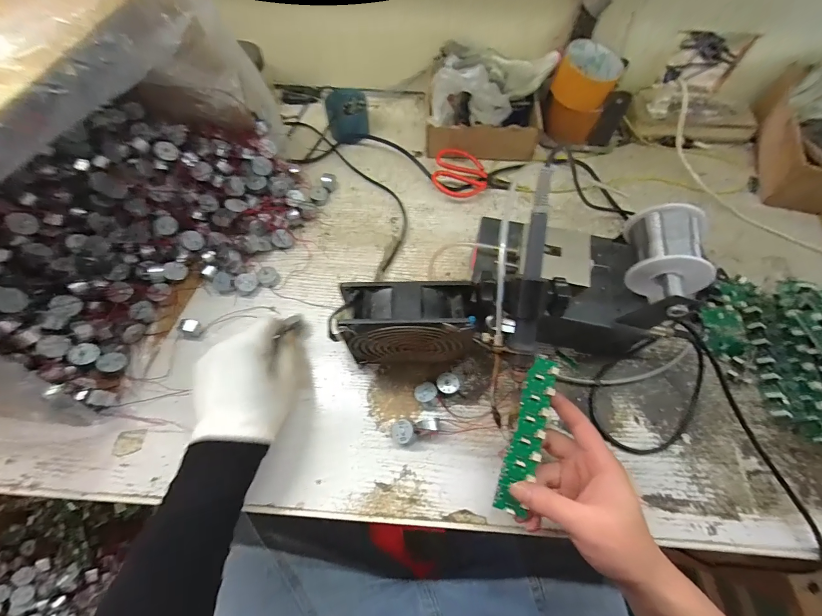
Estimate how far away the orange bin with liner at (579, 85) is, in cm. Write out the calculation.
Opposite edges: (601, 44), (555, 141)
Real size ≈ 16.2 cm
Size in pixels = √((601 - 555)² + (141 - 44)²) = 107 px
Focal length ≈ 350 px
Distance = focal length × real size / size in pixels = 350 × 16.2 / 107 = 53.0 cm
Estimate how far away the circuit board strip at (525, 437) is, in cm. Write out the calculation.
Opposite edges: (548, 357), (509, 513)
Real size ≈ 14.5 cm
Size in pixels = √((548 - 509)² + (513 - 357)²) = 161 px
Distance = focal length × real size / size in pixels = 350 × 14.5 / 161 = 31.5 cm
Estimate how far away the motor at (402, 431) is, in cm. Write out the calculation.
Opposite edges: (402, 418), (402, 446)
Real size ≈ 2.8 cm
Size in pixels = 446 - 418 = 28 px
Distance = focal length × real size / size in pixels = 350 × 2.8 / 28 = 35.0 cm
